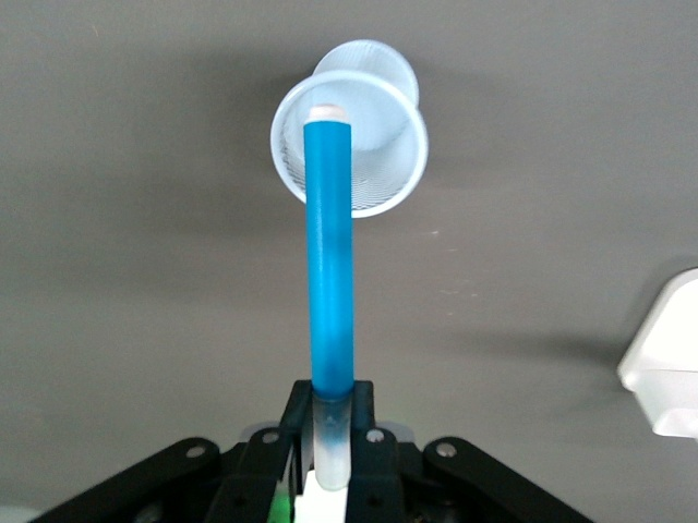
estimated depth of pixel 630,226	14.6 in.
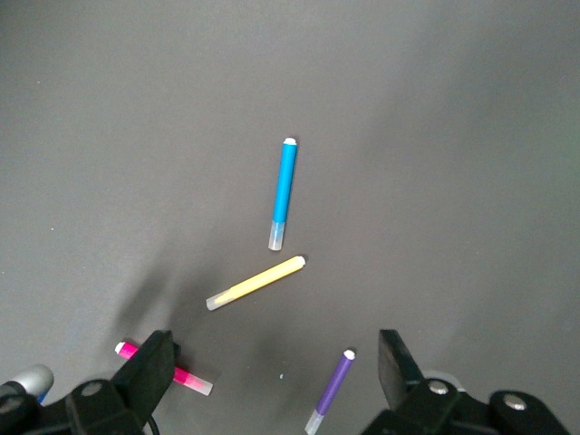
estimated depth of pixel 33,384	14.3 in.
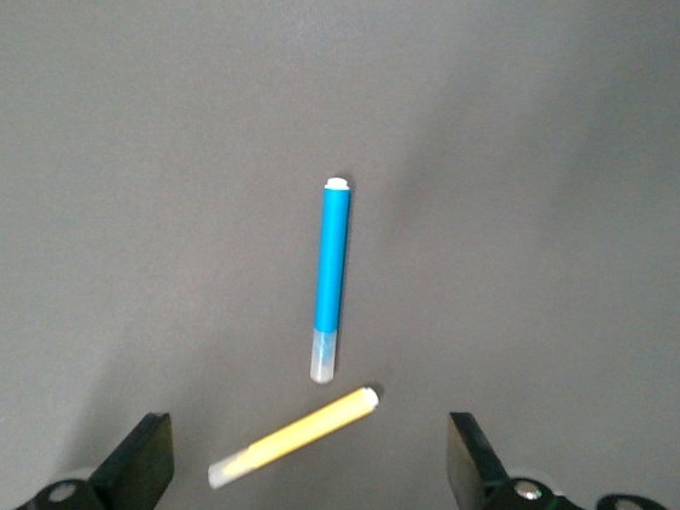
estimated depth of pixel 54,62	11.5 in.
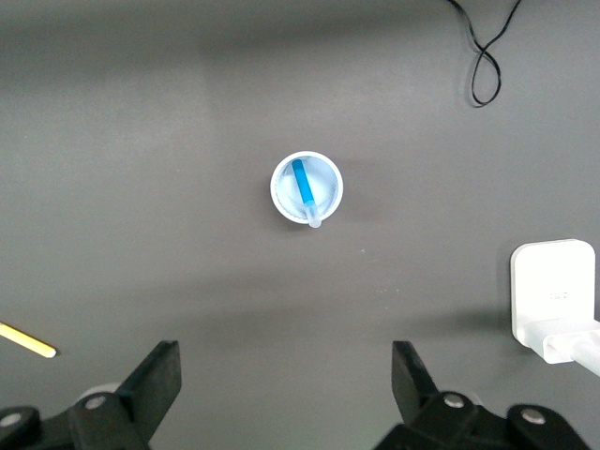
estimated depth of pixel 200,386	24.6 in.
